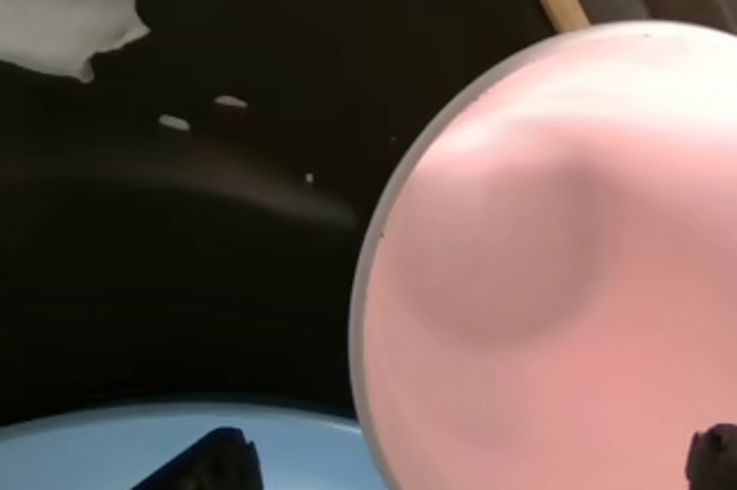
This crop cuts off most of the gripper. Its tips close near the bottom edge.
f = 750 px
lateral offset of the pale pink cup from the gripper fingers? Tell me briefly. It's 35 mm right.
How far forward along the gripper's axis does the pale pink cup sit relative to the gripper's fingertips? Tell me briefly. 62 mm.
